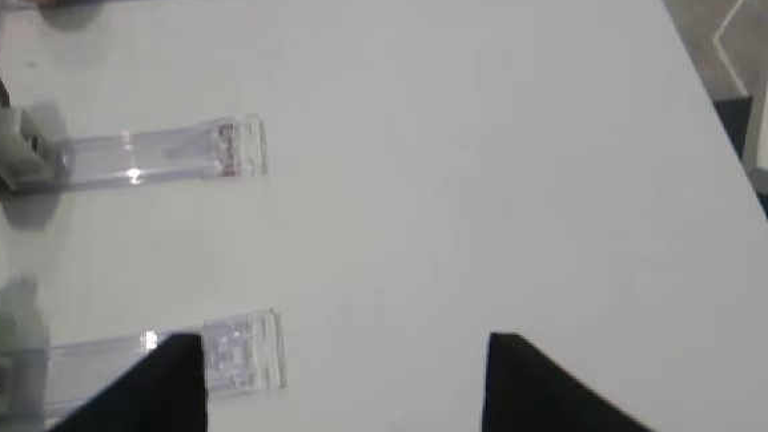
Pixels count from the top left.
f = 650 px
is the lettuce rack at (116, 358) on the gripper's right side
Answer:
no
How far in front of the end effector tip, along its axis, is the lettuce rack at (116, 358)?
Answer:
17.3 cm
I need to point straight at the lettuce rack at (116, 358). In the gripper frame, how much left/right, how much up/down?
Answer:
left by 11.1 cm, down by 10.3 cm
